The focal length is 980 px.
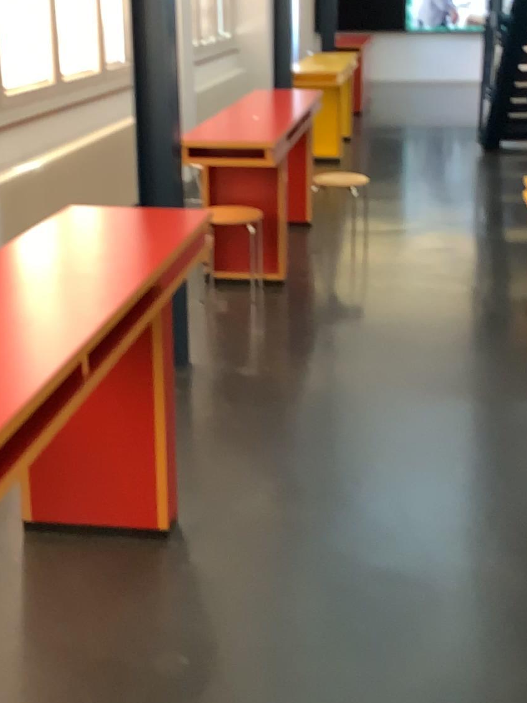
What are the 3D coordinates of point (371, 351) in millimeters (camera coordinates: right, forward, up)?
(496, 4519, 2)

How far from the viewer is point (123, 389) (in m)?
2.94

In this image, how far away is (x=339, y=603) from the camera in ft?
9.03

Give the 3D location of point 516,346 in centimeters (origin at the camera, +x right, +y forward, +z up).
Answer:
(117, 453, 2)

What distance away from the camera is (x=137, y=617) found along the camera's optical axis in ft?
8.91

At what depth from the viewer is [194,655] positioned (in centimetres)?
256

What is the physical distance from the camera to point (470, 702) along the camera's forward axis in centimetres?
239

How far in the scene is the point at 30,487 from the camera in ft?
9.99

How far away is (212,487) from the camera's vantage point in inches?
133

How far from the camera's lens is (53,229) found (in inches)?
115

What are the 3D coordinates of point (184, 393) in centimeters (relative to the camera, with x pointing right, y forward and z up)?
(-32, 410, -17)

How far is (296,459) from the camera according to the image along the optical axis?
356 cm
